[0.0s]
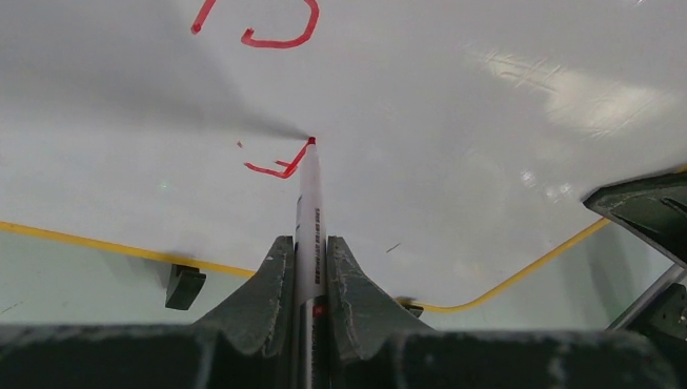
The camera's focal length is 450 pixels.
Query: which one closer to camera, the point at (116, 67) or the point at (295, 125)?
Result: point at (116, 67)
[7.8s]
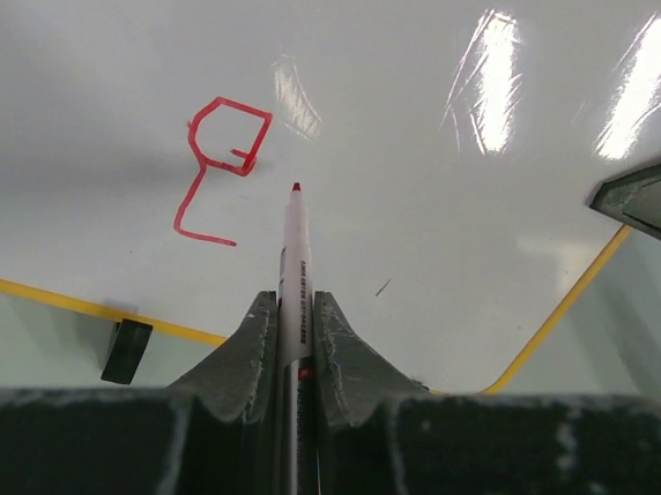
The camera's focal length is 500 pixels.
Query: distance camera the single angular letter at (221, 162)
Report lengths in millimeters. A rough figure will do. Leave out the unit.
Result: 192
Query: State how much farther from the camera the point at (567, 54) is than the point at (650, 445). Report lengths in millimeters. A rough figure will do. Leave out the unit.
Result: 168
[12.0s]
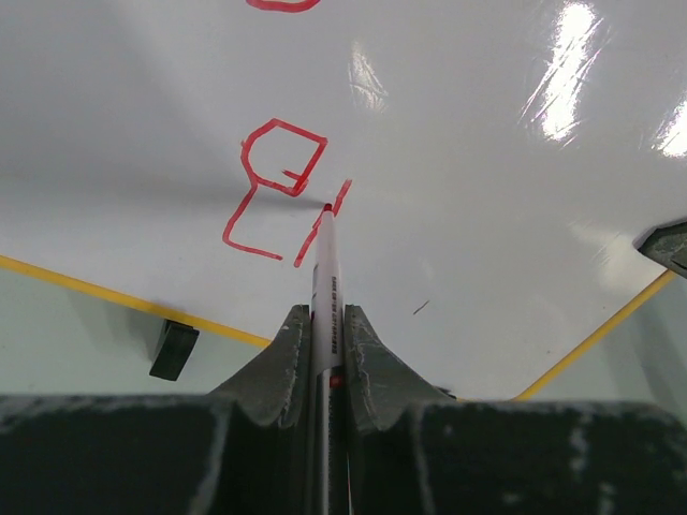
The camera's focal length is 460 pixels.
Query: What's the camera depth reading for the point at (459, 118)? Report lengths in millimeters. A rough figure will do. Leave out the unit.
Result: 170
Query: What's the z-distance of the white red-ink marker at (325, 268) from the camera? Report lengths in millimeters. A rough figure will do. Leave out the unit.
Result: 156
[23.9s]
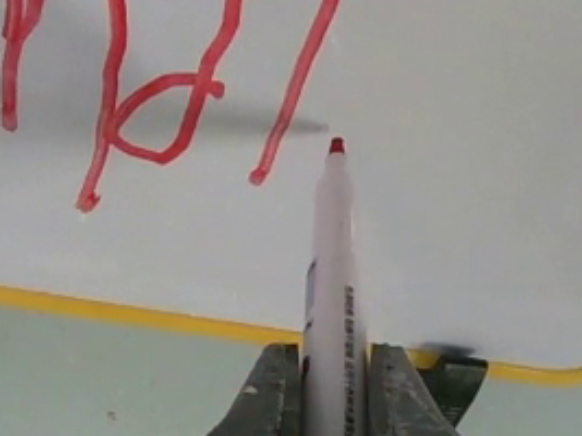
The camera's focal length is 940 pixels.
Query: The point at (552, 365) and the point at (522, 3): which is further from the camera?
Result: point at (552, 365)
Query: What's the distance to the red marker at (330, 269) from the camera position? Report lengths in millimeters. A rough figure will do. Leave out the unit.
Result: 156
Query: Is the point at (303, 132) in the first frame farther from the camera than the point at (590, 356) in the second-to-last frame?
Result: No
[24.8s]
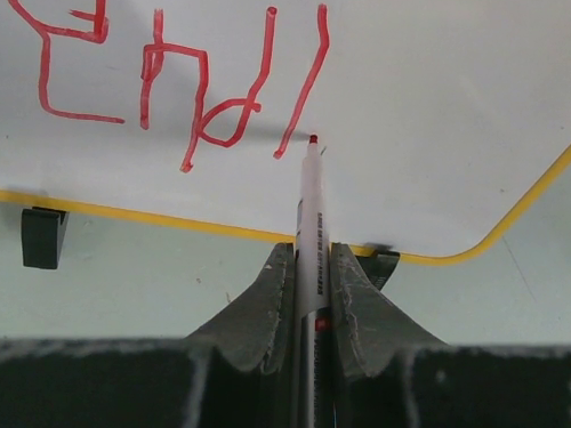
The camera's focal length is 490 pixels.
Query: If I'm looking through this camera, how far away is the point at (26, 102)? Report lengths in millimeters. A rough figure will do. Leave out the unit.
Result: 165
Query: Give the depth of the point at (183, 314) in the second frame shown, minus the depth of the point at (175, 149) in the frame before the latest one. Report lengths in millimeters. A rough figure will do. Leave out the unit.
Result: 34
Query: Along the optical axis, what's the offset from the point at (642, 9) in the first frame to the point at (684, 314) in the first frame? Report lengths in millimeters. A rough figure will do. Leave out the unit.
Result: 367
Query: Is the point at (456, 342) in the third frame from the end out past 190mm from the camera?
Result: Yes
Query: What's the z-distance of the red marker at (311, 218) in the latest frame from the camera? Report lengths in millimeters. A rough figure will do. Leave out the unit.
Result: 149
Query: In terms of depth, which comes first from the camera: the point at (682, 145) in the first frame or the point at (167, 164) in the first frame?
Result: point at (167, 164) in the first frame
